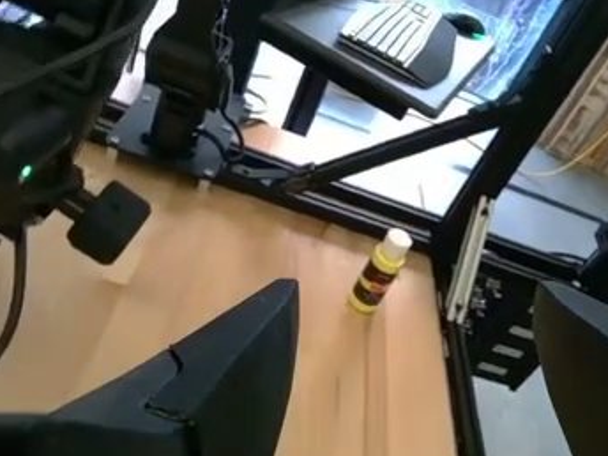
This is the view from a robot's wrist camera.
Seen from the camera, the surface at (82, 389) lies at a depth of 45.4 centimeters.
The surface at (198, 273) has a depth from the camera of 58.2 centimeters.
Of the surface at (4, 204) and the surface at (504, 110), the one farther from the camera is the surface at (504, 110).
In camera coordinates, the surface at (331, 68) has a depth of 97.3 centimeters.
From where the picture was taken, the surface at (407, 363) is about 58.7 centimeters away.
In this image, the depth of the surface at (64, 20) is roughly 31.4 centimeters.
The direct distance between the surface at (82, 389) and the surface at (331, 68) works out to 68.8 centimeters.
